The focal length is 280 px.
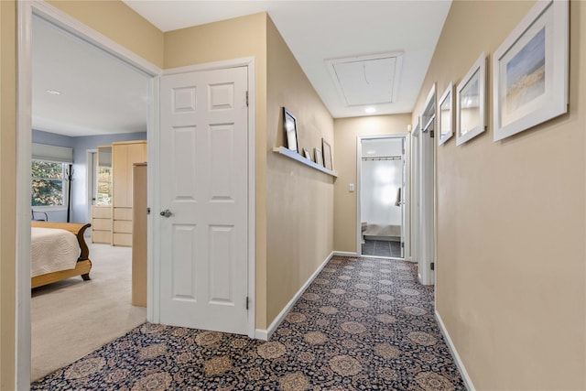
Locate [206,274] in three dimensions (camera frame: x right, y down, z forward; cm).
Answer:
(-67, 61, 220)

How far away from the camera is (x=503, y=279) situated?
1.15 m

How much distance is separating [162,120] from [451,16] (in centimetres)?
228

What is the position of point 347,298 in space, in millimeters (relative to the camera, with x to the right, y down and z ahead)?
(556, 1046, 2900)

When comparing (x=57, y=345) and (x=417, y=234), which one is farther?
(x=417, y=234)

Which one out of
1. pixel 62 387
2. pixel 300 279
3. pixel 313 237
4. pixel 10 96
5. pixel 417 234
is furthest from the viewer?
pixel 417 234

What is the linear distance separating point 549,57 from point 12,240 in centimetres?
218

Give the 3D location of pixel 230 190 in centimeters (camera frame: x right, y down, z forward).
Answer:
(-47, -3, 215)

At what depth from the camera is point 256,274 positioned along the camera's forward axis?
82.1 inches

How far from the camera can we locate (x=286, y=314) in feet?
8.07

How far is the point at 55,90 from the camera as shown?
12.4 ft

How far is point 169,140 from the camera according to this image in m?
2.29

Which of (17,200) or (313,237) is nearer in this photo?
(17,200)

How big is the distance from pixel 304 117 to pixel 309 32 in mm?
943

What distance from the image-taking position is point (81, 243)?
11.8 feet

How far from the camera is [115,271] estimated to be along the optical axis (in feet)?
13.1

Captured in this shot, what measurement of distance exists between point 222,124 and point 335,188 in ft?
10.1

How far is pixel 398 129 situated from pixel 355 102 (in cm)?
107

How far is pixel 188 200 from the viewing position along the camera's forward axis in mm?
2242

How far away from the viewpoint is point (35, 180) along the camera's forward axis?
620 centimetres

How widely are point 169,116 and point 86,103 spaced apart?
118 inches

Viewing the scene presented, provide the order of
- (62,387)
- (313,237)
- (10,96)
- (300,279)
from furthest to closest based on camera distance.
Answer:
(313,237)
(300,279)
(62,387)
(10,96)

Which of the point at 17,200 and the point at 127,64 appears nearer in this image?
the point at 17,200
